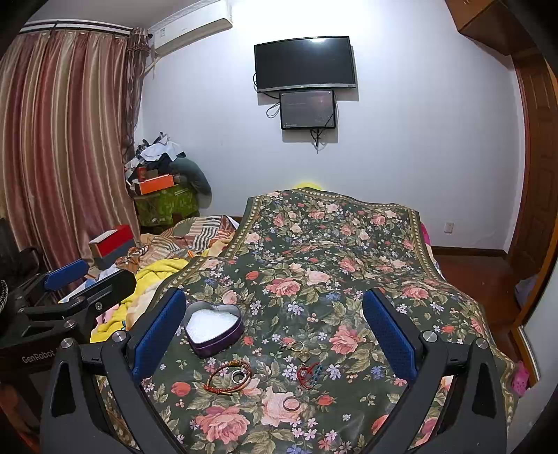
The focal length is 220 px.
Q: Compute the depth of point 402,175 in camera coordinates. Measure in feet. Answer in JSON.
A: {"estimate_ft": 4.5}
Q: Compute the depth of point 197,73 in camera coordinates. Measure in feet. Answer in JSON.
A: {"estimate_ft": 4.8}
Q: Compute the depth of point 154,171 in camera coordinates. Measure in feet. Answer in JSON.
A: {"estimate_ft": 4.8}
Q: Compute the depth of point 300,243 in camera coordinates. Measure in feet. Answer in JSON.
A: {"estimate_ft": 2.4}
Q: Compute the depth of point 317,152 in camera coordinates. Measure in feet. Answer in JSON.
A: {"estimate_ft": 4.9}
Q: Compute the depth of point 92,255 in camera coordinates. Measure in feet. Answer in JSON.
A: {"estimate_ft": 4.2}
Q: Straight-line distance, point 423,183 to point 317,152, in feet? Answer in JSON.
A: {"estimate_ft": 2.8}
